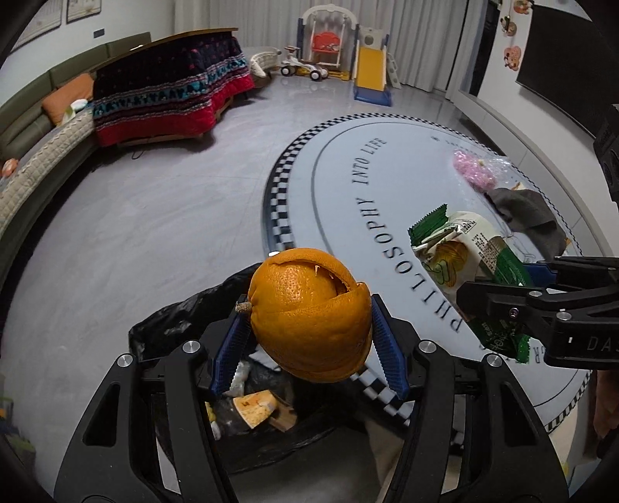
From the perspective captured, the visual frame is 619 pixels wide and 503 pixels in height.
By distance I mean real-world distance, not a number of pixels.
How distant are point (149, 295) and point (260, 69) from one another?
1.77 m

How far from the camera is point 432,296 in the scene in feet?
0.76

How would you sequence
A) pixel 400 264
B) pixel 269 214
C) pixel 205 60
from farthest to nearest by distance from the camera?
1. pixel 205 60
2. pixel 269 214
3. pixel 400 264

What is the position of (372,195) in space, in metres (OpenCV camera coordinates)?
(0.087, -0.072, 0.324)

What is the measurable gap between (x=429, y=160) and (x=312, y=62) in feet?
8.94

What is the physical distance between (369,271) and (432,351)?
178 mm

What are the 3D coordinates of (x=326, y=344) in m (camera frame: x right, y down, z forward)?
(0.005, 0.035, 0.079)

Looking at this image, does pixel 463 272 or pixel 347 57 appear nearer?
pixel 463 272

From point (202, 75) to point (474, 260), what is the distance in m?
1.33

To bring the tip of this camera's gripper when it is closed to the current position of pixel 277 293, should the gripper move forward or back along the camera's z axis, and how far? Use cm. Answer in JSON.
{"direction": "back", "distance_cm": 4.4}

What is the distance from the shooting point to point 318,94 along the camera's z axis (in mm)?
1934

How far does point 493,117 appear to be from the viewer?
133.1 cm

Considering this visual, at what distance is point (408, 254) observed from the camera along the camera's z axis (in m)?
0.26

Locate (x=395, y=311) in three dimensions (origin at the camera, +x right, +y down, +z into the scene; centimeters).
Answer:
(8.2, 6.4, 21.8)

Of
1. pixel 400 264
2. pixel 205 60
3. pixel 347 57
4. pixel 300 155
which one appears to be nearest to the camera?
pixel 400 264

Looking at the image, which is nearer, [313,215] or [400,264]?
[400,264]

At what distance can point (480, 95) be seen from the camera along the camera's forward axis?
1.75 metres

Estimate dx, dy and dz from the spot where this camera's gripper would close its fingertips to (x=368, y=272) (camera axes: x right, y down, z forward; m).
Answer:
(0.060, -0.007, 0.114)

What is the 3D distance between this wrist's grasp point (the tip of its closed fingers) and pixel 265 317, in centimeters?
4.9

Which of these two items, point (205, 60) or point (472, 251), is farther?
point (205, 60)

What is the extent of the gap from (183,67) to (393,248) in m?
1.25

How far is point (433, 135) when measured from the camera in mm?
519

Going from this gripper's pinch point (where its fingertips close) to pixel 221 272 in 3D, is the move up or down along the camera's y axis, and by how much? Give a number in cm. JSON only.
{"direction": "down", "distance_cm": 4.8}

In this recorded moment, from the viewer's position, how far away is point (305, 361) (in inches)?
3.26

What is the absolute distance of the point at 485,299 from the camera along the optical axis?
0.10 meters

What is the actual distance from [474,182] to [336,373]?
0.46m

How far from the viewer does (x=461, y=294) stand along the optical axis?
0.11m
